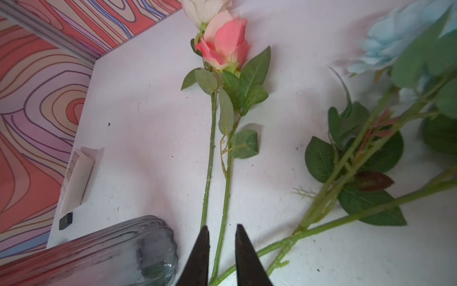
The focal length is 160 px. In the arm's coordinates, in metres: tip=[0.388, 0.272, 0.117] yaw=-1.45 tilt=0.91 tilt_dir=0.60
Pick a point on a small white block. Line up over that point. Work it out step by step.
Small white block: at (78, 178)
Going straight down, the gripper lands at: (263, 216)
Error right in the picture ~ -0.412 m
Error up in the picture ~ 0.058 m
Picture right, in the arm's axes = (cos(yaw), sin(yaw)) = (cos(-1.45), sin(-1.45)) = (0.121, -0.993)
Picture up, in the arm's axes = (-sin(yaw), cos(yaw)) = (0.993, 0.121)
Move = error right * picture right + error up * picture up = -0.412 * (0.121, -0.993) + 0.058 * (0.993, 0.121) = (0.008, 0.416) m
Target = tip + move = (0.388, 0.272) + (0.008, 0.416) = (0.396, 0.688) m
Distance to move = sqrt(0.008**2 + 0.416**2) = 0.416 m
Lined up already (within 0.02 m)? 0.416 >= 0.02, so no
